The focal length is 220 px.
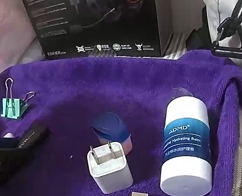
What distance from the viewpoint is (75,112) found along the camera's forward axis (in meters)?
0.244

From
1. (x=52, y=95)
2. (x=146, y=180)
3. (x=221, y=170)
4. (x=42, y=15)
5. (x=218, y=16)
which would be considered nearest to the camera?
(x=221, y=170)

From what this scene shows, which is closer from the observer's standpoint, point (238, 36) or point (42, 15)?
point (238, 36)

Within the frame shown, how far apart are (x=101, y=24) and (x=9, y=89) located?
167 mm

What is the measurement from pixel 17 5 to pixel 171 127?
0.328m

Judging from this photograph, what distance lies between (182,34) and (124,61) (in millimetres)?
169

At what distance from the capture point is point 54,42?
353 millimetres

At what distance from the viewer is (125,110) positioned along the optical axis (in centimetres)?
22.6

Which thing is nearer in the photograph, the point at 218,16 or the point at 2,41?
the point at 218,16

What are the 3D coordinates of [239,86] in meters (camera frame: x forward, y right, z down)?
(0.180, 0.106, -0.016)

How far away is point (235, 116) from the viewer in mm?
154

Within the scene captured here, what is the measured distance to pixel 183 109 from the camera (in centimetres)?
16.3

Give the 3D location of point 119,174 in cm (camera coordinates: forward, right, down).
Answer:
(14.5, -0.1, 5.3)

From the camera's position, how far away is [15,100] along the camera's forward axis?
0.266 meters

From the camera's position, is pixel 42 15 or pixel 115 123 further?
pixel 42 15

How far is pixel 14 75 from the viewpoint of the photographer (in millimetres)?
320

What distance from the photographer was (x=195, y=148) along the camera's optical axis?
0.134 m

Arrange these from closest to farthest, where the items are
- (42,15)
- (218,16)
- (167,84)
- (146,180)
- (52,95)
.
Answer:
(146,180) → (218,16) → (167,84) → (52,95) → (42,15)

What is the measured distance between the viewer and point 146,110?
0.721 feet

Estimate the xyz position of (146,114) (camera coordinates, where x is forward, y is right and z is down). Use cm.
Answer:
(21.5, 2.5, 1.7)

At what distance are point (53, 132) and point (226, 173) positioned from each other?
0.178 metres

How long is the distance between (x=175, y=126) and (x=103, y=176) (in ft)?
0.209

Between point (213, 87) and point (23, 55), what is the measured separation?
0.328m
